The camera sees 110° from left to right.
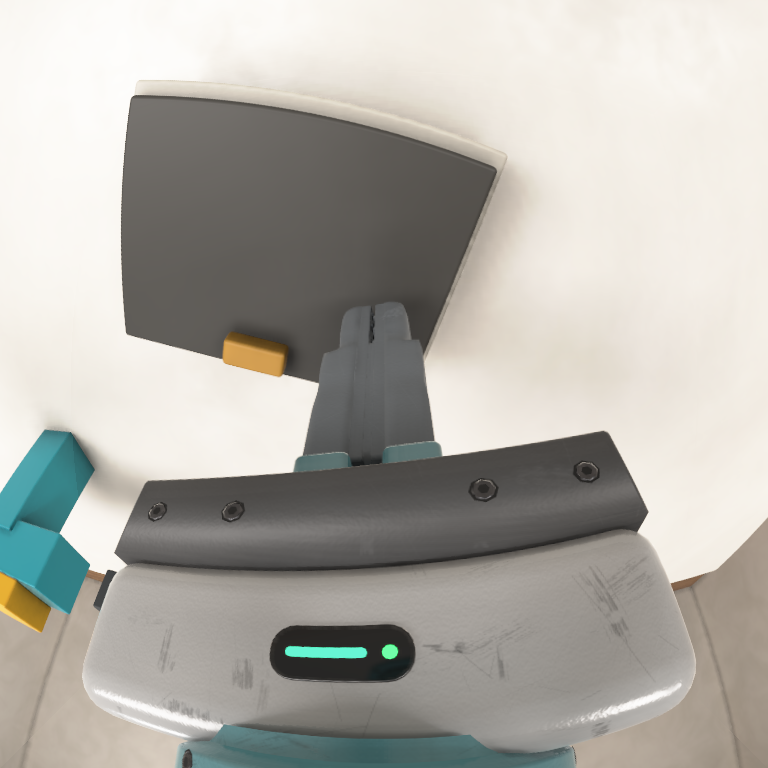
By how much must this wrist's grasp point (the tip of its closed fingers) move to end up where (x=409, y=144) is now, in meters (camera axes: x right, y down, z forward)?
(0.011, -0.068, -0.026)

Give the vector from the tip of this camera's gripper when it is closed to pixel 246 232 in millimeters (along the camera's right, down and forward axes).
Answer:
(-54, -43, -5)

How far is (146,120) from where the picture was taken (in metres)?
0.115

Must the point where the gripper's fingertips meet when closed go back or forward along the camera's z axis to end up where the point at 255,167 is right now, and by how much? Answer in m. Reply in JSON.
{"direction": "back", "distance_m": 0.021}

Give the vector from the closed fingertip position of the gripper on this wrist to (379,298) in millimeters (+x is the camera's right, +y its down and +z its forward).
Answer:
(0, -18, 13)

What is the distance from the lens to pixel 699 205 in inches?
7.19

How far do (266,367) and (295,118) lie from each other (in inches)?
4.24

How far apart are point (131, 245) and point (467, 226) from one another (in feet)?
0.483

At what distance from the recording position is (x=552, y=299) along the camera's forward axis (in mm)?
233

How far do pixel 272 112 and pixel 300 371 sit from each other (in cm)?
11.7

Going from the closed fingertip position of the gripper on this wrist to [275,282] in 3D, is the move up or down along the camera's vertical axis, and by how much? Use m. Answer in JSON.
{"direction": "up", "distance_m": 0.025}

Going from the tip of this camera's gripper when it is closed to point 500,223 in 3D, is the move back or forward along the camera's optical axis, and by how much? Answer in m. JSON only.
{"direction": "forward", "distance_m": 0.054}

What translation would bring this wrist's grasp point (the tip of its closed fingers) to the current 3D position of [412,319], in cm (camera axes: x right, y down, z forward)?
(1.4, -1.0, 1.8)

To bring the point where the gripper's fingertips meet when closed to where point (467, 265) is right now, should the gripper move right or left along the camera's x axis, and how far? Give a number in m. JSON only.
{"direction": "right", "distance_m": 0.051}

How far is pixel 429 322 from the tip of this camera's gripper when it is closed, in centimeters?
3.0

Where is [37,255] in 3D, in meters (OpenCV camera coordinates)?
(-0.265, -0.098, 0.212)

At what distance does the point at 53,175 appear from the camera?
17.8 cm

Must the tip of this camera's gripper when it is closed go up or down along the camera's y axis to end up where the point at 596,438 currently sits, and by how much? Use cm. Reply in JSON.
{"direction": "down", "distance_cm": 2.8}

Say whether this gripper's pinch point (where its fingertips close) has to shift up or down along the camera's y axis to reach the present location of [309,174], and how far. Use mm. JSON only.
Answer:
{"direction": "up", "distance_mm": 60}

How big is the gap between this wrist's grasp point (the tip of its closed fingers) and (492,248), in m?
0.108
